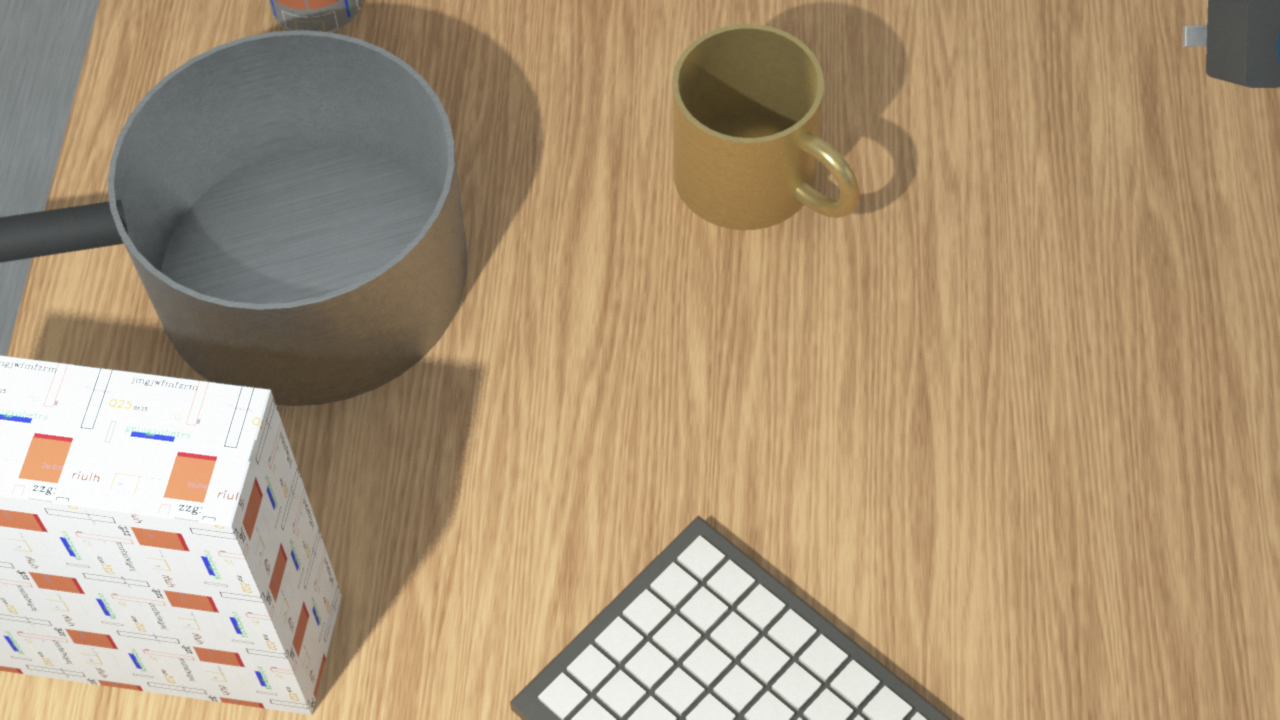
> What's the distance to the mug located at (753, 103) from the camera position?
About 111.6cm.
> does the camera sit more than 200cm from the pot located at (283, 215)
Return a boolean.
False
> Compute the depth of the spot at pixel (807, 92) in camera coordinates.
About 107.6cm.
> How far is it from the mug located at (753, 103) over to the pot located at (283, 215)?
About 26.2cm.
